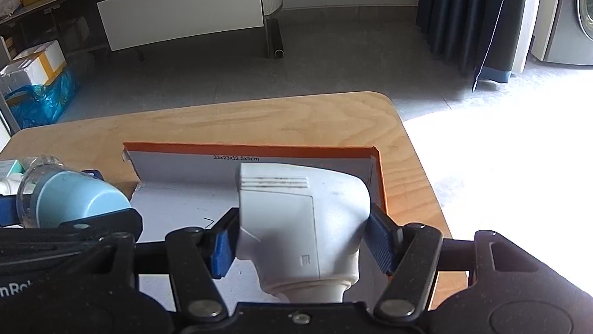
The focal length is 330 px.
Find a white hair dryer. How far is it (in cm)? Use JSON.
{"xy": [303, 222], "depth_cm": 10.9}
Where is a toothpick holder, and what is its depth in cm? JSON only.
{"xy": [74, 200], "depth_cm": 12.7}
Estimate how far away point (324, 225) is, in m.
0.109
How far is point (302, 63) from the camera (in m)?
1.258
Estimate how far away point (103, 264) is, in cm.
7.4
